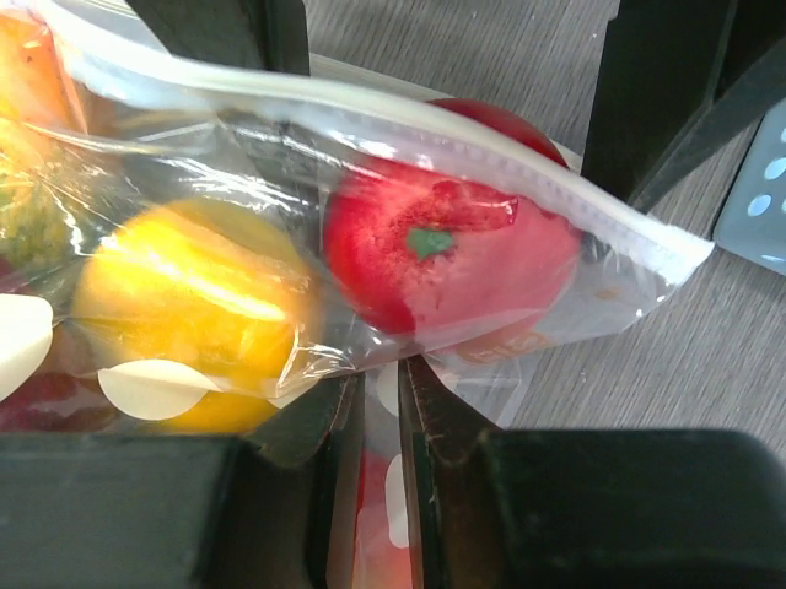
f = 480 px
Query: Identify whether the yellow fake fruit at pixel (198,285) is left or right of the gripper in the image.
Result: left
Query: Identify whether the red fruit at pixel (440,258) is left or right of the gripper in the image.
Result: right
Query: What distance is the yellow fake fruit at pixel (198,285) from the camera at (centimeters)? Just the number.
Result: 12.0
